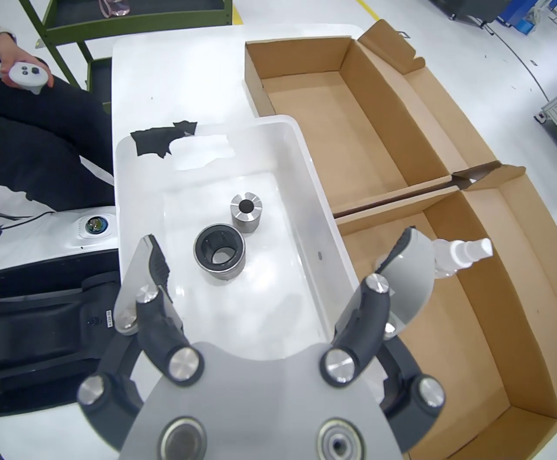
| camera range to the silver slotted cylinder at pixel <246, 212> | 24.7 centimeters |
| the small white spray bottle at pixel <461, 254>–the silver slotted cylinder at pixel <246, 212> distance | 21.5 centimeters |
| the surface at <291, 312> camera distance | 25.8 centimeters |
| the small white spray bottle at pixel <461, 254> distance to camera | 17.2 centimeters |
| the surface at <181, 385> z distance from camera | 5.2 centimeters |
